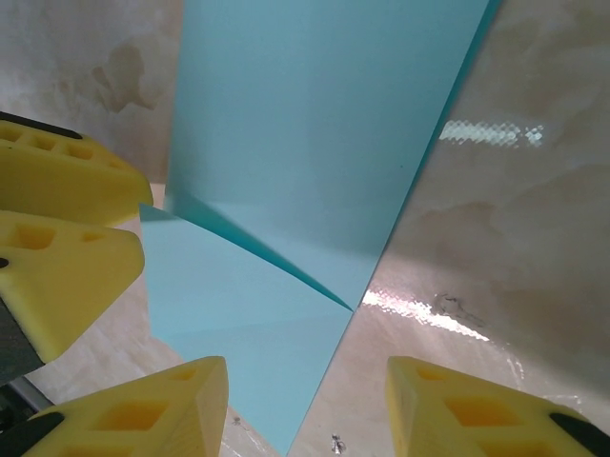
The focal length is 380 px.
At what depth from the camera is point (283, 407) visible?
6.28 inches

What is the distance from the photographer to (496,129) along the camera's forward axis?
8.9 cm

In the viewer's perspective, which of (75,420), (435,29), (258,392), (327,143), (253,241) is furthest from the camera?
(258,392)

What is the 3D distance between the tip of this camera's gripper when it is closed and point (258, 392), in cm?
8.5

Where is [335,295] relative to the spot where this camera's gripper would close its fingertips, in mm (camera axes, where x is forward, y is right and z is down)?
(35, 10, -14)

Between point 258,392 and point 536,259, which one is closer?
point 536,259

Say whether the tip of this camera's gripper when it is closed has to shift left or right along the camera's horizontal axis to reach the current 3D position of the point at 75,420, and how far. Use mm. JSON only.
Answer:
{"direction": "left", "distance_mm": 39}

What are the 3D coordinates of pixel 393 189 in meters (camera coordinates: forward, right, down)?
(0.107, 0.025, -0.012)

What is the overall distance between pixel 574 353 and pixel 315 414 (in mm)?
95

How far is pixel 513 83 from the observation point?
3.32 inches

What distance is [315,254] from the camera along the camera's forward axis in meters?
0.13

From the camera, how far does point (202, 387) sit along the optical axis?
7.4 centimetres

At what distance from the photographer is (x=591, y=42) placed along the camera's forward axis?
0.247ft

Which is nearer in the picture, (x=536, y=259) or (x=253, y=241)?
(x=536, y=259)

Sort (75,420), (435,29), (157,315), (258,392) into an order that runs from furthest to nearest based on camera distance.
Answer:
(157,315) > (258,392) > (435,29) > (75,420)

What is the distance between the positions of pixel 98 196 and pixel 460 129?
120 millimetres

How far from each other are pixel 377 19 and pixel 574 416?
9.7 cm

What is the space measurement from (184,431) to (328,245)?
73mm

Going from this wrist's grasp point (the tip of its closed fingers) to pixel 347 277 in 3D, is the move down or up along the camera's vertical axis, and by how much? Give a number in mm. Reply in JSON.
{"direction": "up", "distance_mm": 21}

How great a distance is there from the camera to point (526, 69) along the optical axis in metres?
0.08

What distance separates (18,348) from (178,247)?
3.46 inches

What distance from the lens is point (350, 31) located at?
10.2 centimetres

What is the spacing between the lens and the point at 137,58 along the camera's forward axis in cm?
15.4

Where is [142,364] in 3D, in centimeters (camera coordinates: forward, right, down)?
(22.4, -9.8, 7.9)

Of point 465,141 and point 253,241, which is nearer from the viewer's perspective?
point 465,141

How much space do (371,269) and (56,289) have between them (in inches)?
3.41

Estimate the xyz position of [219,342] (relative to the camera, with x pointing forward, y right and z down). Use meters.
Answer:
(0.174, -0.040, 0.051)
